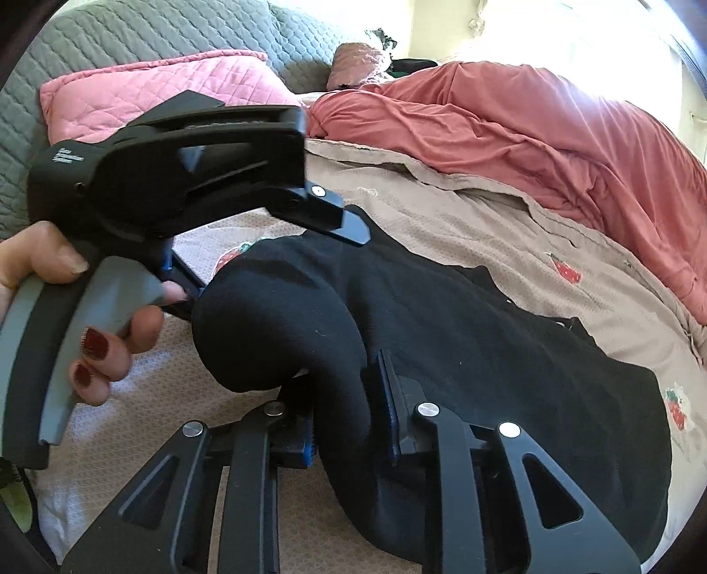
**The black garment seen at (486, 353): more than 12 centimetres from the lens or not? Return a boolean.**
True

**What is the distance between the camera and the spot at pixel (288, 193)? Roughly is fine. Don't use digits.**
Nine centimetres

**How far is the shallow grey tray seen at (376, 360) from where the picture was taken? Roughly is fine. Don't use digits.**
Not in frame

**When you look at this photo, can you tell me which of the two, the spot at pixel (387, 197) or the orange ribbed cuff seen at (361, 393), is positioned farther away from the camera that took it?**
No orange ribbed cuff in this image

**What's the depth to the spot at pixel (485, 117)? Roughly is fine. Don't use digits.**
Forty-three centimetres

